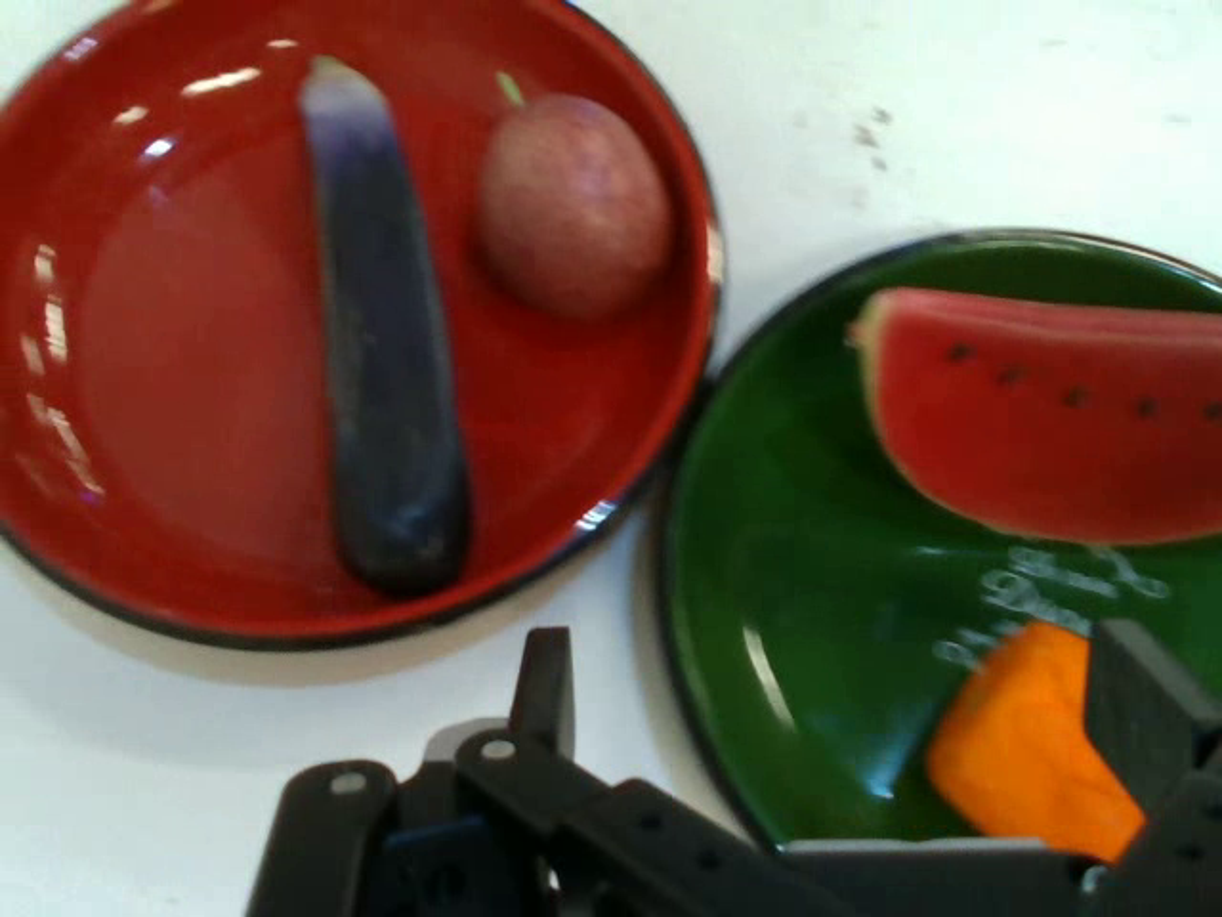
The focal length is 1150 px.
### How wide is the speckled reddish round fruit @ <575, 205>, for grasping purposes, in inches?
Approximately 2.3 inches.

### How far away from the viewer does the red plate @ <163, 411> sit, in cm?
36.9 centimetres.

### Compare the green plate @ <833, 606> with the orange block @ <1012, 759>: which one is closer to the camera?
Pretty sure it's the orange block.

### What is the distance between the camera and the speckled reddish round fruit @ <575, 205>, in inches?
The speckled reddish round fruit @ <575, 205> sits about 13.1 inches away.

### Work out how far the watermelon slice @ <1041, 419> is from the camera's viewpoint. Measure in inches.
The depth is 11.8 inches.

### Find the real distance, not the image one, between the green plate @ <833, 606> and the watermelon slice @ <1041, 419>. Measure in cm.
About 8.1 centimetres.

